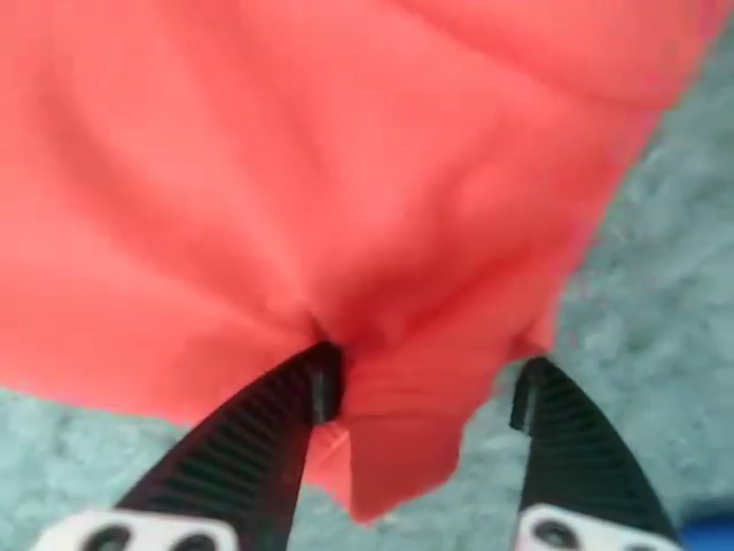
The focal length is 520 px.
How distant is the surface at (423, 310) from the surface at (249, 239)? Use m. Just the number.
Answer:
0.041
Looking at this photo, what's the depth of the surface at (695, 152)? Use m. Just the number.
Answer:
0.089
Give the depth of the surface at (668, 452) relative to the camera. Use m. Just the number.
Answer:
0.127
i need the depth for the surface at (96, 327)
Use m. Just the number.
Answer:
0.121
Report the depth value at the surface at (373, 491). Use m. Just the number.
Answer:
0.134
